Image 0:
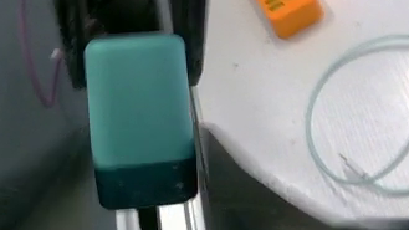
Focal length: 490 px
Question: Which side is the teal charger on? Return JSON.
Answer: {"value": "left"}

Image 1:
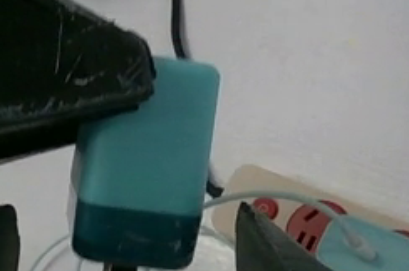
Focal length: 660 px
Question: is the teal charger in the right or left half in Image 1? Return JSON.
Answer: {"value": "left"}

